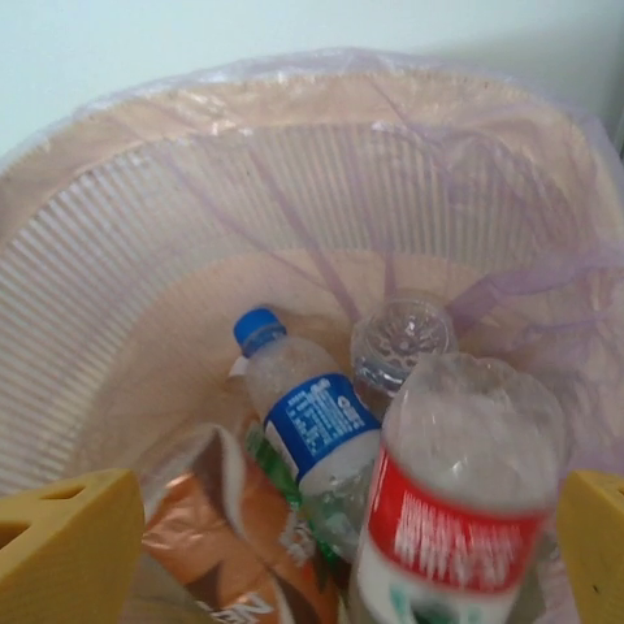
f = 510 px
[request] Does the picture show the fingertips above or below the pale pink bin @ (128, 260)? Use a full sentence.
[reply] In the picture, the fingertips are below the pale pink bin @ (128, 260).
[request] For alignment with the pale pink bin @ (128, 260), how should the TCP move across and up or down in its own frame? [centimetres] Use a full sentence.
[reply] To line the gripper up with the pale pink bin @ (128, 260) in its own frame, it should move 11.8cm to the left and 2.7cm down.
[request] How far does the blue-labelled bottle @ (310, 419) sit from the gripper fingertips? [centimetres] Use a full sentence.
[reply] The distance from the fingertips to the blue-labelled bottle @ (310, 419) is 17.8cm.
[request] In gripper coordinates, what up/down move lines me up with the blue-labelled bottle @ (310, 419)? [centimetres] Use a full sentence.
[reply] The up/down move of the end effector in its own frame that lines it up with the blue-labelled bottle @ (310, 419) is 10.1cm down.
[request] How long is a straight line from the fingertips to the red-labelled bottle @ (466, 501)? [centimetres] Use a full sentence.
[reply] The red-labelled bottle @ (466, 501) lies roughly 7.4cm from the fingertips.
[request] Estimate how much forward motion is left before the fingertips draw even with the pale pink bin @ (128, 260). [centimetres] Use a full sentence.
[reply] The forward offset of the pale pink bin @ (128, 260) from the gripper's fingertips along the tool axis is 18.4cm.
